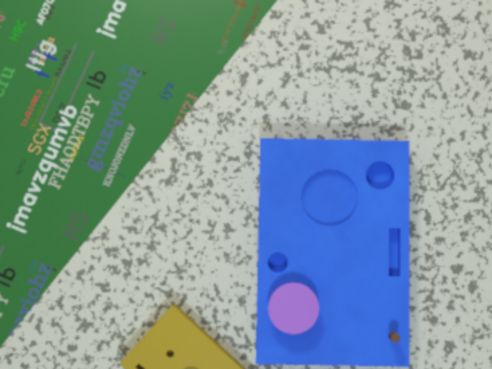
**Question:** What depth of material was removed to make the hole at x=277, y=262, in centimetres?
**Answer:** 0.8 centimeters

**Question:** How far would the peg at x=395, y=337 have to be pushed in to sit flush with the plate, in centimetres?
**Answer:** 1.4 centimeters

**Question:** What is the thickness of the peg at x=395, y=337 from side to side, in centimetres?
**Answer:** 0.7 centimeters

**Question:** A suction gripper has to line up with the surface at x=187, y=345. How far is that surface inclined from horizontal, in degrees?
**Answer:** 0°

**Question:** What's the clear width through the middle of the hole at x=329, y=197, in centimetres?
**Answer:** 4.4 centimeters

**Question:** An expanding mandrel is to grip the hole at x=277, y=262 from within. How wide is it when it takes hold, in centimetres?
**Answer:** 1.6 centimeters

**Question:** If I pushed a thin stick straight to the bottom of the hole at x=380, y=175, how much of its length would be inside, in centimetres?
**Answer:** 0.9 centimeters

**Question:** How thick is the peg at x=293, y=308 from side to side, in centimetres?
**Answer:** 3.8 centimeters

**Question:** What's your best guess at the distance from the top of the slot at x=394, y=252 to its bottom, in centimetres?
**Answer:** 1.0 centimeters

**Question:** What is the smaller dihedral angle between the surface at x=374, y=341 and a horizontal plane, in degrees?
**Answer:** 0°

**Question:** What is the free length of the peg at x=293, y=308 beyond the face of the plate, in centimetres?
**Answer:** 1.2 centimeters

